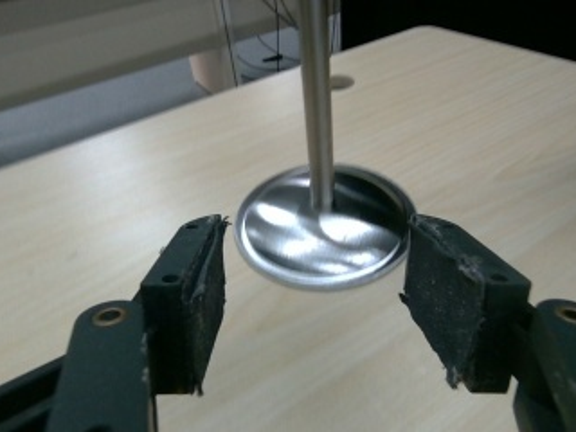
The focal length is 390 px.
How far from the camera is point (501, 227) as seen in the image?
0.979ft

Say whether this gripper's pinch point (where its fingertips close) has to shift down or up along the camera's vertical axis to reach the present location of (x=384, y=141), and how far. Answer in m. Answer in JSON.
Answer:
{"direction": "up", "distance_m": 0.084}

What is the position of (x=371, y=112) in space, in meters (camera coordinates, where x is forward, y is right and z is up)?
(0.454, 0.097, 0.120)

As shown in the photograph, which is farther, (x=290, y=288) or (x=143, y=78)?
(x=143, y=78)

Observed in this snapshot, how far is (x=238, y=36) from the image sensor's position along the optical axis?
183.4cm

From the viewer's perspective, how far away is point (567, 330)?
61 mm

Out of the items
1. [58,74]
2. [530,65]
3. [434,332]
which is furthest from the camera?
[58,74]

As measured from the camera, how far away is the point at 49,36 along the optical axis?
1432 millimetres

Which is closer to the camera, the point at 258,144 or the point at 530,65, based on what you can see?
the point at 258,144

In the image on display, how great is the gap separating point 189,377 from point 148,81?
2.78 metres

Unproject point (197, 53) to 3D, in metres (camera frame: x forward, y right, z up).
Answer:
(1.755, -0.413, 0.739)

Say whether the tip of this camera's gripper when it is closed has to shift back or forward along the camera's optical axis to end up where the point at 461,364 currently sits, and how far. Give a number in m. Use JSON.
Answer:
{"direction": "back", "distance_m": 0.037}

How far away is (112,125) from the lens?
2.13 m

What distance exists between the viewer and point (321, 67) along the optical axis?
0.24 m

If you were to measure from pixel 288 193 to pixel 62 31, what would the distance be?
1553mm

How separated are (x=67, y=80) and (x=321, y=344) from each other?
1706mm

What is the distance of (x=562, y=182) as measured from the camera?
1.092 ft

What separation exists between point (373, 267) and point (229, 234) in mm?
117

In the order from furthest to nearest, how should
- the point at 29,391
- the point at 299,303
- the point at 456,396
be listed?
the point at 299,303 → the point at 456,396 → the point at 29,391

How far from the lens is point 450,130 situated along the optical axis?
16.16 inches

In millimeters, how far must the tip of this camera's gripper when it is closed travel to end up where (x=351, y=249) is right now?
180

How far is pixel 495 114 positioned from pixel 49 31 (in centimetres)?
160.2

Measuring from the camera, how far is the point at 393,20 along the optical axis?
1510 mm

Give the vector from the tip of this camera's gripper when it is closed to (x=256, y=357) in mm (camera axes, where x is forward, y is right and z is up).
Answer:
(121, -28, -78)

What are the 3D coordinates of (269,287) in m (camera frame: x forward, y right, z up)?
(0.272, -0.013, -0.050)

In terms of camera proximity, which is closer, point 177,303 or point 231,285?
point 177,303

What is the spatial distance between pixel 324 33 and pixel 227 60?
176.9 centimetres
